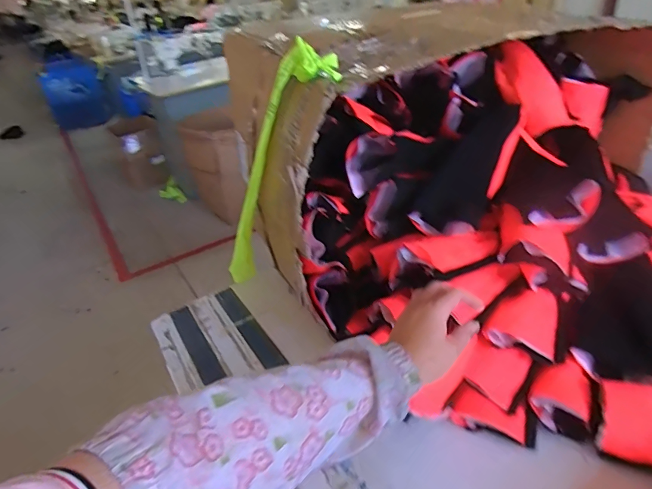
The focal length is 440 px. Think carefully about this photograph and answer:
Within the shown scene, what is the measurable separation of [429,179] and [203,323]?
1.586 ft

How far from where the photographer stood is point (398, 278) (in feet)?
1.935

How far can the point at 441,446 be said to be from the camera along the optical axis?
1.842ft

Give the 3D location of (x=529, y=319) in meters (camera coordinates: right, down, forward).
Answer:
(0.269, 0.099, 0.588)

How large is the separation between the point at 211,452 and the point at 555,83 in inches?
29.84

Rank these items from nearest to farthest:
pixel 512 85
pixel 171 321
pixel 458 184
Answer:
pixel 458 184
pixel 512 85
pixel 171 321

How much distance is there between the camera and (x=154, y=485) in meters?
0.268

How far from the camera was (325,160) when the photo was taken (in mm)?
643

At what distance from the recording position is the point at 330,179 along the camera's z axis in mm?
672

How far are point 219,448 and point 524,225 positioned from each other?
44.4 cm

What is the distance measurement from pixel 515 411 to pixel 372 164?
36.2 centimetres

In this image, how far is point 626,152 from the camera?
0.755 metres

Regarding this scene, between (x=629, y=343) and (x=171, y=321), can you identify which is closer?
(x=629, y=343)

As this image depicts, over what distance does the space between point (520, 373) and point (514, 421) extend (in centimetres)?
6.2

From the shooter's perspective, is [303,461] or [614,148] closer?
[303,461]

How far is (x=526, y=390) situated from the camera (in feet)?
1.873

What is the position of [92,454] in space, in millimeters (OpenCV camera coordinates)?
(-144, 129, 265)

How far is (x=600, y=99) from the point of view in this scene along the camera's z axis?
0.739 meters

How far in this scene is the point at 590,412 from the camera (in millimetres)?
533

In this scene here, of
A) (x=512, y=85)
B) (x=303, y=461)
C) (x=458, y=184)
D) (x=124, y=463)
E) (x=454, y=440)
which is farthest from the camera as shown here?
(x=512, y=85)

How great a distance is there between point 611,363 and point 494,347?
0.541 ft

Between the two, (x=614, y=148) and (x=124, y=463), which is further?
(x=614, y=148)

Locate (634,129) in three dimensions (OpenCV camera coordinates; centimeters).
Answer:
(50.8, -19.0, 73.6)
